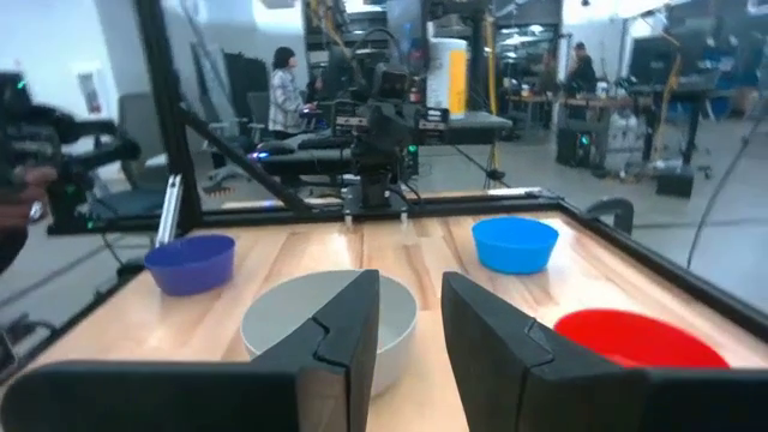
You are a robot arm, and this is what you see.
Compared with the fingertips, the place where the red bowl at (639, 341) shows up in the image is lower.
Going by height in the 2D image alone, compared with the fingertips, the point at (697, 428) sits lower.
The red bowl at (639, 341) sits 333 millimeters from the gripper's fingertips.
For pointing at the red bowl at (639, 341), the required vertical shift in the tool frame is down.
